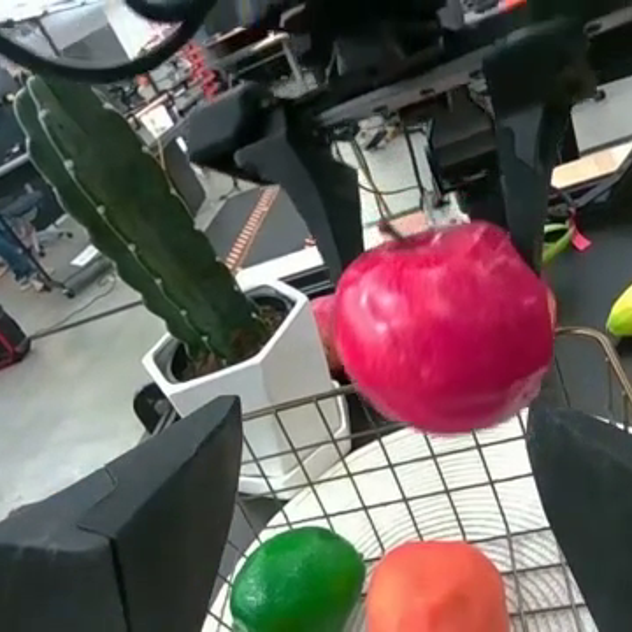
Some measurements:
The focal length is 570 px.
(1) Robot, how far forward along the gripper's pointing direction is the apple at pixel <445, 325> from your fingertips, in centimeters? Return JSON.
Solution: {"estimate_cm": 6.6}
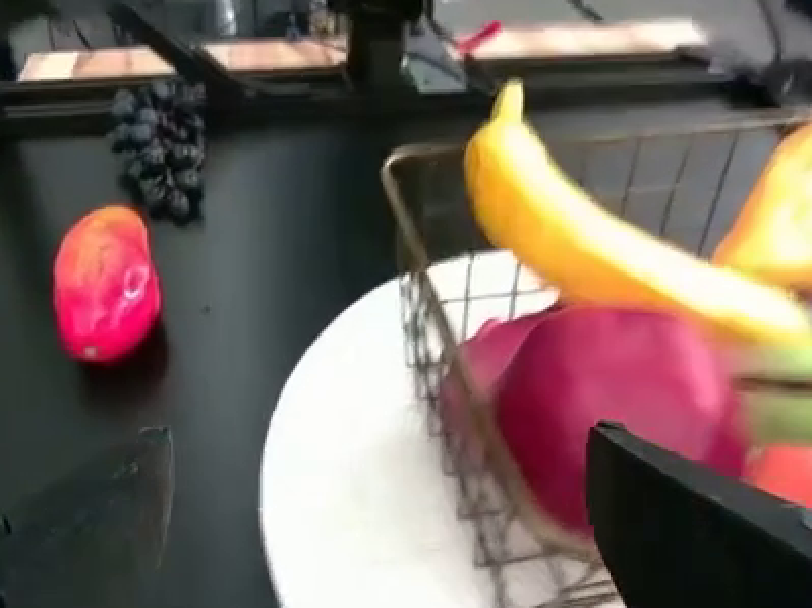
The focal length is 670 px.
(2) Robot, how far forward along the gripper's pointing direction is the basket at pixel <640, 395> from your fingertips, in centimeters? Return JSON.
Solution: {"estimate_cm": 7.6}
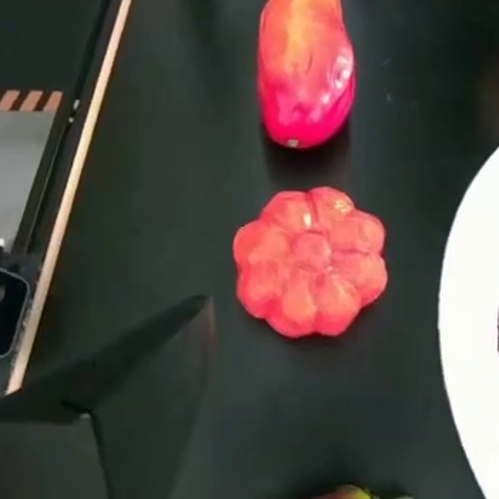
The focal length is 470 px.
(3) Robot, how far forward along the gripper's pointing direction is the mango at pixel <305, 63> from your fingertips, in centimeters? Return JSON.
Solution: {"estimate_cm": 17.8}
